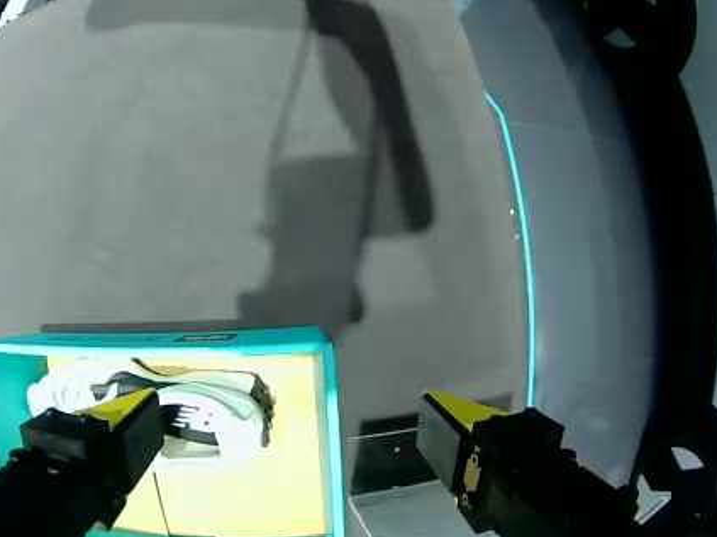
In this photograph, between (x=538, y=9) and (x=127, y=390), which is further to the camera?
(x=538, y=9)

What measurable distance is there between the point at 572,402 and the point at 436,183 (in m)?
1.49

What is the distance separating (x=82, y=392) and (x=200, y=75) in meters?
0.41

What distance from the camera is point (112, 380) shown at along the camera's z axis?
0.955 ft

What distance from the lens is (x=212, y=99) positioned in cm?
39.1

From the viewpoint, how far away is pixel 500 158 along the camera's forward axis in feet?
1.52

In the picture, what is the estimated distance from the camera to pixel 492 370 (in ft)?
1.45

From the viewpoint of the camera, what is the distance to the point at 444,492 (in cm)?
36.7

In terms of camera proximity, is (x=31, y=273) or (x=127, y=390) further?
(x=31, y=273)

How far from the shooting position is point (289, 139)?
0.41 metres

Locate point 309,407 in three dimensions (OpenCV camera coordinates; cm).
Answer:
(-5.3, 16.0, 38.9)

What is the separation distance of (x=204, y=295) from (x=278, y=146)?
0.20 meters

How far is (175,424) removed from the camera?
1.034ft

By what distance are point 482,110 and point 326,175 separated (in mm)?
256

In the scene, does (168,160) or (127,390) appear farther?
(168,160)

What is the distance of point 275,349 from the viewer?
0.824 ft

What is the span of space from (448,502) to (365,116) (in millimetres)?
469

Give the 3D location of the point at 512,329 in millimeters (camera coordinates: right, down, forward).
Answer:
(211, 81, 450)

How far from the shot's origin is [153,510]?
332 mm

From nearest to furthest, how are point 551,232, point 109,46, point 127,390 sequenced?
point 127,390, point 109,46, point 551,232

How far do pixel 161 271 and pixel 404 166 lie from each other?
0.32m

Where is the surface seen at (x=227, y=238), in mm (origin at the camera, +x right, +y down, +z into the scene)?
(-146, -35, 385)

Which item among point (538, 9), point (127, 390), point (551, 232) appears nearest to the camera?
point (127, 390)
